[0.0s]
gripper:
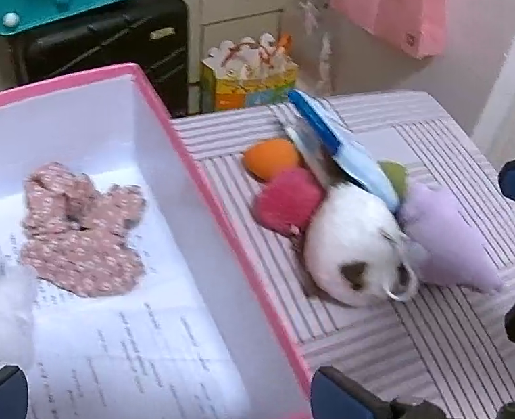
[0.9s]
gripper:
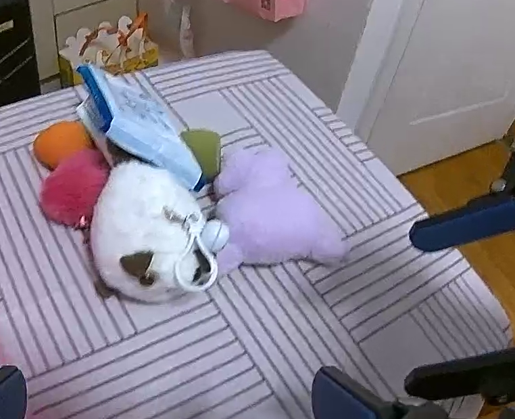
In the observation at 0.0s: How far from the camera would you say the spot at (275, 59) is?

Approx. 1327 mm

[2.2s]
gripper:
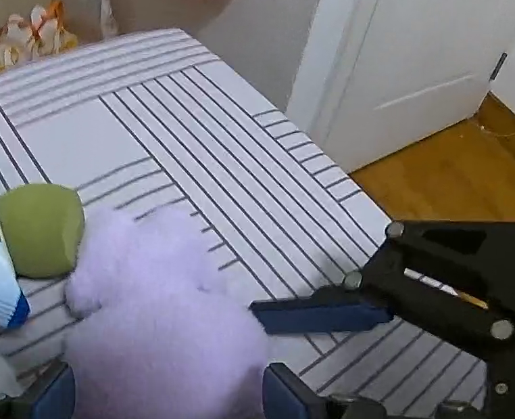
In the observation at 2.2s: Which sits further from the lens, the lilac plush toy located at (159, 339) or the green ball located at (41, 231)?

The green ball

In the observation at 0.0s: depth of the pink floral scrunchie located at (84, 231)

Approx. 356 mm

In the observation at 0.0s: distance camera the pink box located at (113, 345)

Approx. 327 mm

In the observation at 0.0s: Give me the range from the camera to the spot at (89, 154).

Approx. 404 mm

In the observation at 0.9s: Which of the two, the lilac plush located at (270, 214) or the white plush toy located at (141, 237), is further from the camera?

The lilac plush

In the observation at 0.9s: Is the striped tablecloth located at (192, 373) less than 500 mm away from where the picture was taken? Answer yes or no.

Yes

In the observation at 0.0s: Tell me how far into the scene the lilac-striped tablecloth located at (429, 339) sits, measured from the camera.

Approx. 371 mm

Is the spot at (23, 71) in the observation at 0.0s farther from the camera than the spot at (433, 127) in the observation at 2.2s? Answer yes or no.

No

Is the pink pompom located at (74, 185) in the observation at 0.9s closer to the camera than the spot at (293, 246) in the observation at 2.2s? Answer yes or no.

No

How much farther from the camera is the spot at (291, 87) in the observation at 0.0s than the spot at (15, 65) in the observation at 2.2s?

451 mm

